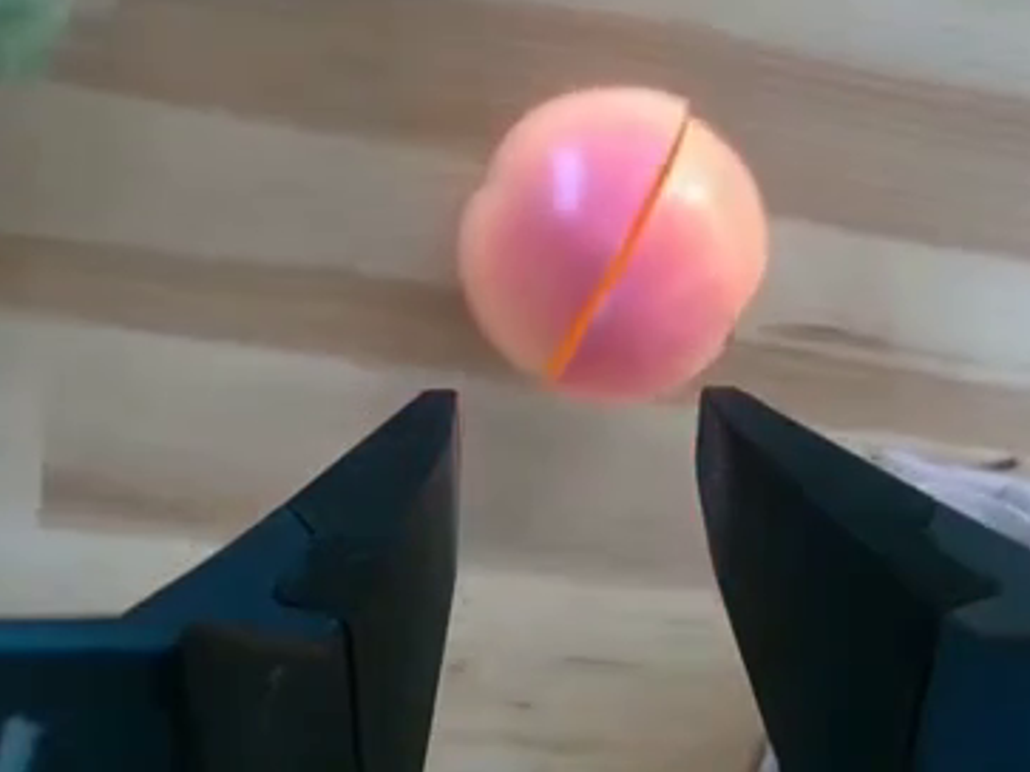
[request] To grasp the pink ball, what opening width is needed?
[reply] 4.7 cm or so.
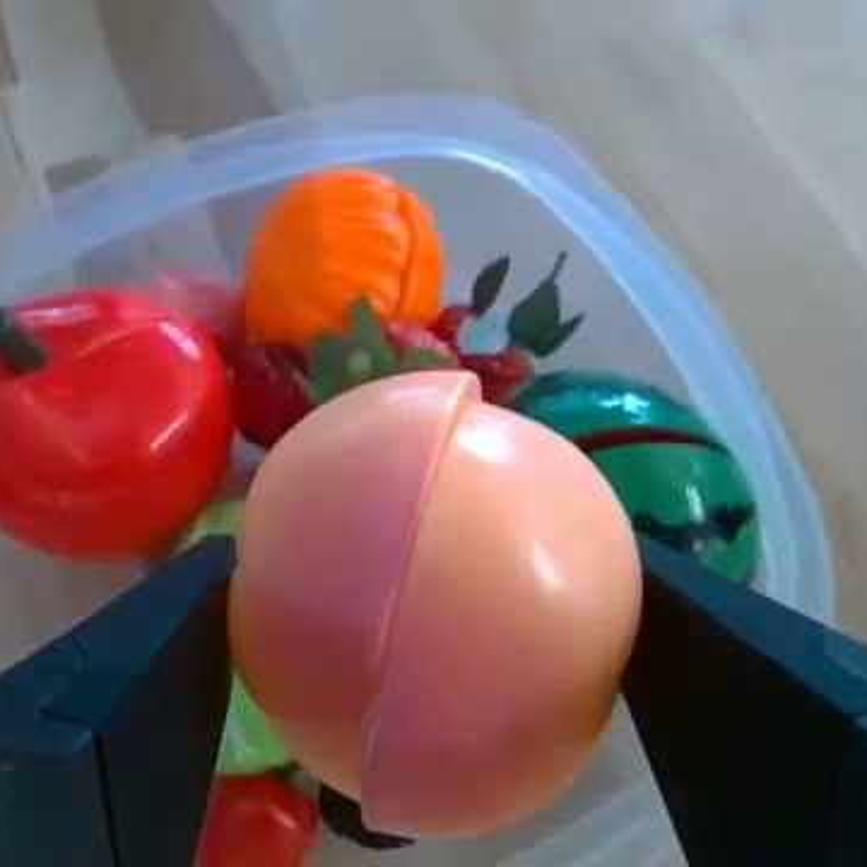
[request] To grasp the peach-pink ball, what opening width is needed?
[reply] 5.1 cm or so.
